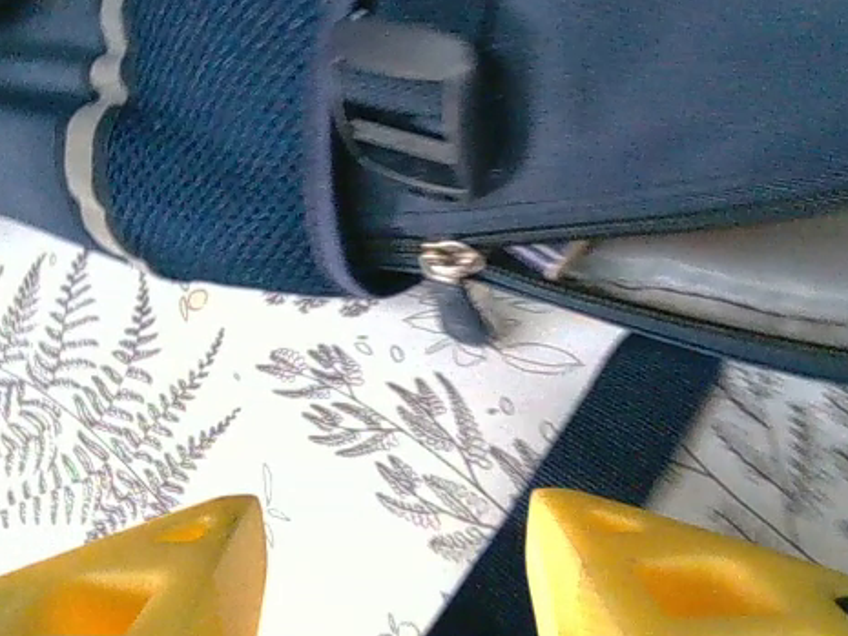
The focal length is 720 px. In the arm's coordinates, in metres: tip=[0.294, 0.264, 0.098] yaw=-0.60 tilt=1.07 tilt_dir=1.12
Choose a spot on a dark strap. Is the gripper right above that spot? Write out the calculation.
Dark strap: pixel (602, 476)
Spot straight below the gripper: (487, 612)
Gap right in the picture ≈ 0.029 m
Gap up in the picture ≈ 0.027 m
Picture right, in the arm's axes = (cos(yaw), sin(yaw)) = (cos(-0.60), sin(-0.60)) = (0.825, -0.565)
Picture up, in the arm's axes = (-sin(yaw), cos(yaw)) = (0.565, 0.825)
Move = gap right * picture right + gap up * picture up = 0.029 * (0.825, -0.565) + 0.027 * (0.565, 0.825) = (0.039, 0.006) m
New position = tip + move = (0.294, 0.264) + (0.039, 0.006) = (0.333, 0.270) m
Length of the move = sqrt(0.039^2 + 0.006^2) = 0.039 m
Lined up (within 0.02 m)? 0.039 >= 0.02, so no
